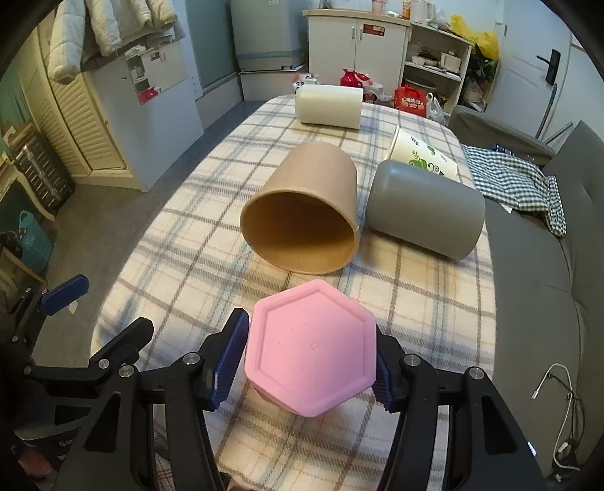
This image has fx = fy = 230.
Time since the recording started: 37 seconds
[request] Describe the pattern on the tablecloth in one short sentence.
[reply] The tablecloth has a plaid pattern of crossing lines on a pale background.
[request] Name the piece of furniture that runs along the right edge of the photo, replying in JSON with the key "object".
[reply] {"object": "sofa"}
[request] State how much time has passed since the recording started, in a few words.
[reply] 37 seconds
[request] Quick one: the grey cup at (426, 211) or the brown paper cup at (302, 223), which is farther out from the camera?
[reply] The brown paper cup.
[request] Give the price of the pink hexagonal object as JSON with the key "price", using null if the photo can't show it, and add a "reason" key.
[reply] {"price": null, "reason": "The price can't be told from the photo."}
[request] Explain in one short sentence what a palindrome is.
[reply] A palindrome is a word or phrase that reads the same forwards and backwards.
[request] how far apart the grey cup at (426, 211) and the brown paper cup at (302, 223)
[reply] 11.7 cm.
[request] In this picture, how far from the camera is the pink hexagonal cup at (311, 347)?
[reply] 8.0 cm.
